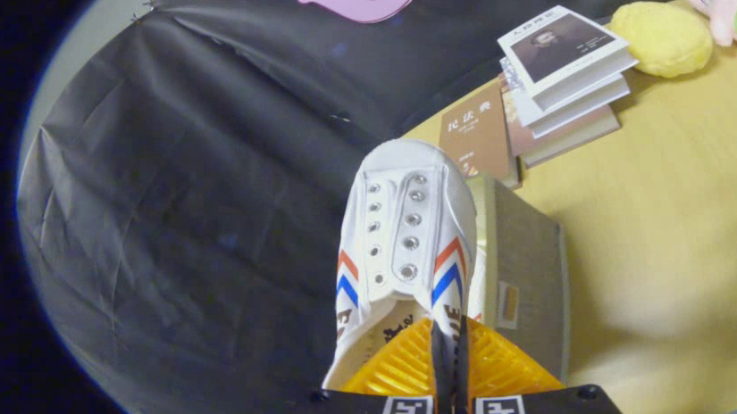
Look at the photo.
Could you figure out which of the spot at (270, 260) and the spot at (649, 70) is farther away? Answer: the spot at (270, 260)
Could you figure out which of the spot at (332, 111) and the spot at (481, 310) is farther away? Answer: the spot at (332, 111)
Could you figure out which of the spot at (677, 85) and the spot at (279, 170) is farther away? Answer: the spot at (279, 170)
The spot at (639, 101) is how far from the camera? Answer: 258 millimeters
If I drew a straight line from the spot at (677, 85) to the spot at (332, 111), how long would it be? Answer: 962 millimeters
